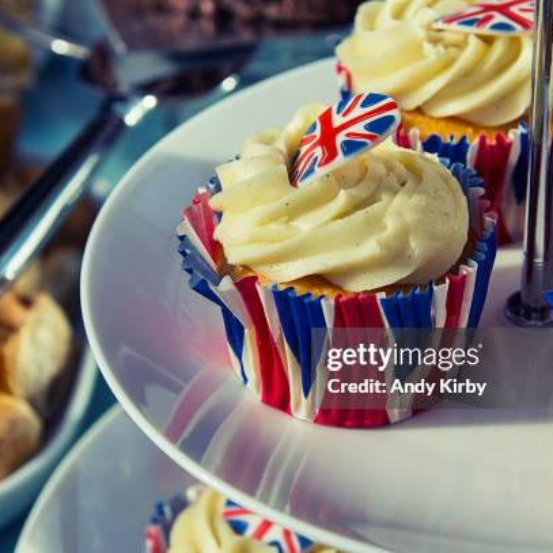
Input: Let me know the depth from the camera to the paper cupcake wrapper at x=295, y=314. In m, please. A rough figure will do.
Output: 0.43 m
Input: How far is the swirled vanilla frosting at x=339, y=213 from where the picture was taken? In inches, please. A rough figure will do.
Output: 17 in
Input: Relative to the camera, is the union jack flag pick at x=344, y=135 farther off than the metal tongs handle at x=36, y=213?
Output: no
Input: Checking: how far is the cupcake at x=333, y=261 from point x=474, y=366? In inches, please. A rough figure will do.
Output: 2 in
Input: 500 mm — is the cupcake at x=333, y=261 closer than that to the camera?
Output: yes
